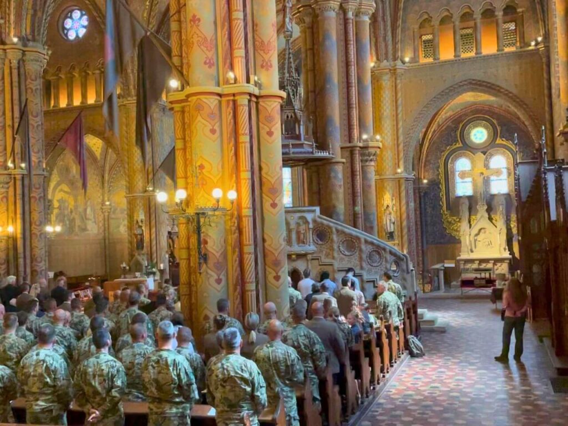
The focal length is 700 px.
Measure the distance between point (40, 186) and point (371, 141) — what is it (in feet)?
36.0

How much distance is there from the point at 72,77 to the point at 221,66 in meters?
25.5

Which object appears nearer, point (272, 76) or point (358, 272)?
point (272, 76)

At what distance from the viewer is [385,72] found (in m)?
28.7

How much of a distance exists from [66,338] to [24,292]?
4686 mm

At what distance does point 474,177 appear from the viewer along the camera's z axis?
118ft

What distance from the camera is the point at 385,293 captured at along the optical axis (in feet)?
44.6

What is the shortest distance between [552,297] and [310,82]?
36.8 feet

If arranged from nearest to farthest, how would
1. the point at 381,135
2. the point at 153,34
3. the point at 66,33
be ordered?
the point at 153,34 → the point at 381,135 → the point at 66,33

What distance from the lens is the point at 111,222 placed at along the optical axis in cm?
3934

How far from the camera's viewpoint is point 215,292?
35.4 feet

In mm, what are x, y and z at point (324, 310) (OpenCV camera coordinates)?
(580, 1386, 9906)

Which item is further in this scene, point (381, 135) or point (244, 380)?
point (381, 135)

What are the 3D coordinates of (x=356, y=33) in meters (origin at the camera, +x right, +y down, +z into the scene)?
(2.39, -5.92, 22.95)

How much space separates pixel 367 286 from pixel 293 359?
12.8 metres

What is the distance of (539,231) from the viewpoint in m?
18.0

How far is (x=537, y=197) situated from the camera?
18594 millimetres

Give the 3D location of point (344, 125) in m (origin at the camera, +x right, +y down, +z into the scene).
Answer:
(1.94, -2.82, 22.47)

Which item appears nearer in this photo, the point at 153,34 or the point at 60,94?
the point at 153,34

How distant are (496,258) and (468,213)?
5.01 metres

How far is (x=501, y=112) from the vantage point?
35.2 m

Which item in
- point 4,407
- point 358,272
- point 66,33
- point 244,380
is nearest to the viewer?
point 244,380

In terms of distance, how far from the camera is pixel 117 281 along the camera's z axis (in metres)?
22.4
